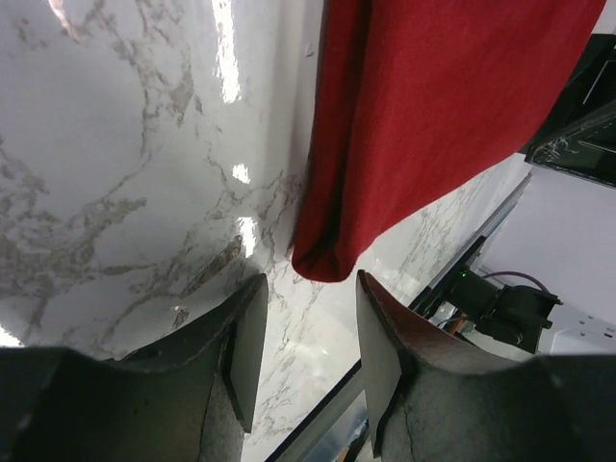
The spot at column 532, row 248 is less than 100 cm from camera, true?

Yes

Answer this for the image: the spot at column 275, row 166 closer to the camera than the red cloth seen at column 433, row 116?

Yes

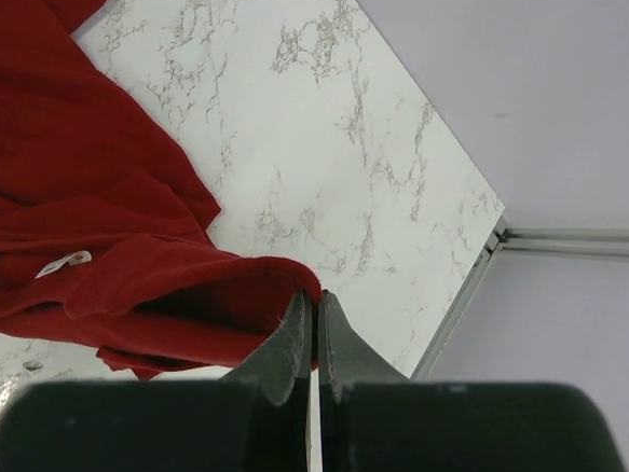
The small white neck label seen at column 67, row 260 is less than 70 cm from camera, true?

Yes

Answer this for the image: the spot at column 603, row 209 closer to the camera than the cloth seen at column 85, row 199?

No

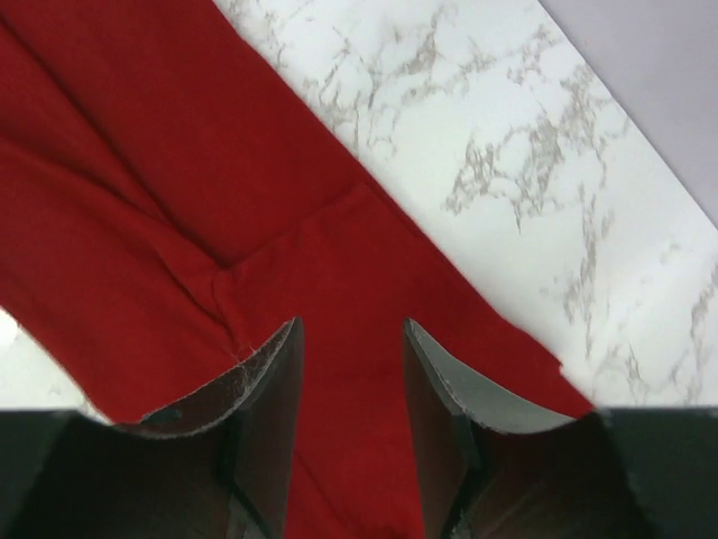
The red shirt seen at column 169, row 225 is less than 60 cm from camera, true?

Yes

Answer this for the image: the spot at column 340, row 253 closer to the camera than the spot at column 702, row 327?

Yes

